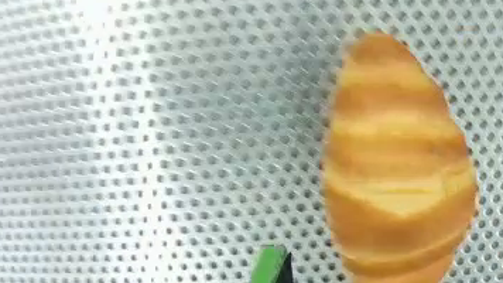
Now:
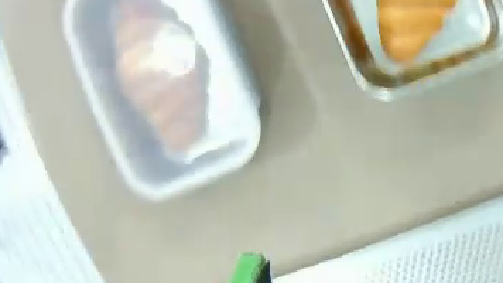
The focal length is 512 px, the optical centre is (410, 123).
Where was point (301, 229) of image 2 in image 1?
out of view
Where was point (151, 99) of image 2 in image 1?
out of view
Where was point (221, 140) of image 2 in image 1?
out of view
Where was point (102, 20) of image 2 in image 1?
out of view
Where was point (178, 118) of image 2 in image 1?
out of view
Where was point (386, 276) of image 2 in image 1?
[141, 5]
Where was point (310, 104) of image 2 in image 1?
out of view
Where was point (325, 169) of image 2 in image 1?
out of view
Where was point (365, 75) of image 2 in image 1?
out of view
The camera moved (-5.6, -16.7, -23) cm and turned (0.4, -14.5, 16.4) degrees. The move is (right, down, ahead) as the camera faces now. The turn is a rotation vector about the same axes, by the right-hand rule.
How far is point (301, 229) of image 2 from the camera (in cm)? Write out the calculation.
Same point in image 1: out of view, so can't triangulate
Estimated depth ≈ 45.7 cm
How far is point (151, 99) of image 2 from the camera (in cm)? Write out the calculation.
Same point in image 1: out of view, so can't triangulate
Estimated depth ≈ 38.9 cm
